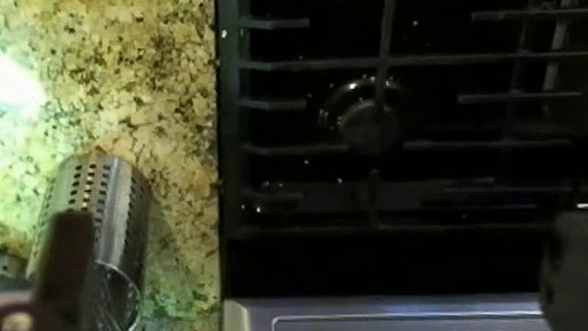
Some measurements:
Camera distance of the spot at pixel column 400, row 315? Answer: 900 millimeters.
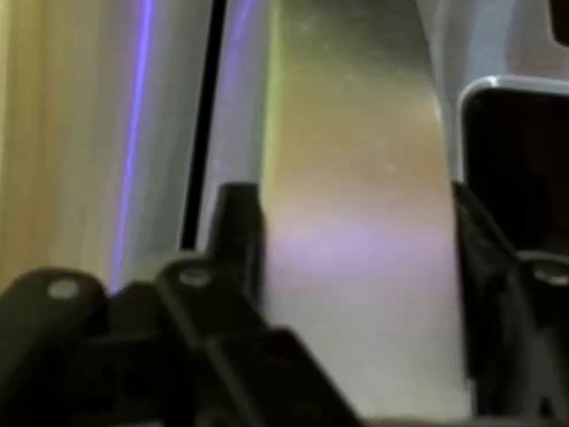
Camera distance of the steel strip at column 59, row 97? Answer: 220 millimeters.
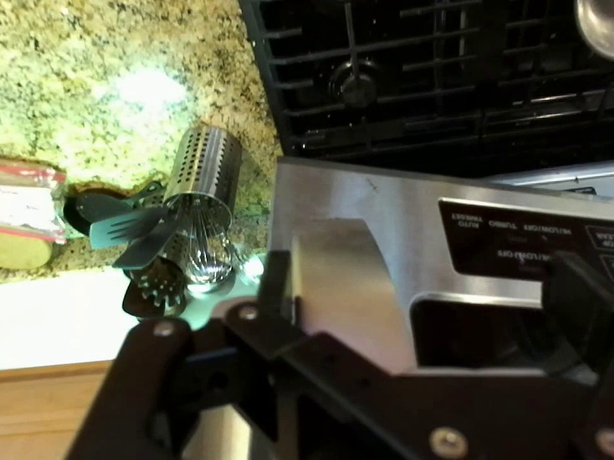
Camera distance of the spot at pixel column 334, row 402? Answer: 82 millimeters.
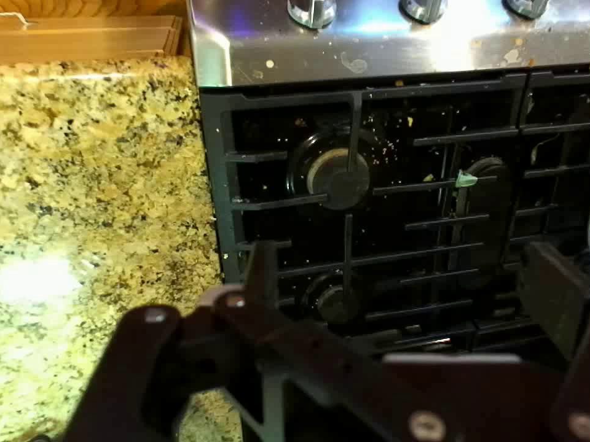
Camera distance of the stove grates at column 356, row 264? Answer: 624 millimeters.
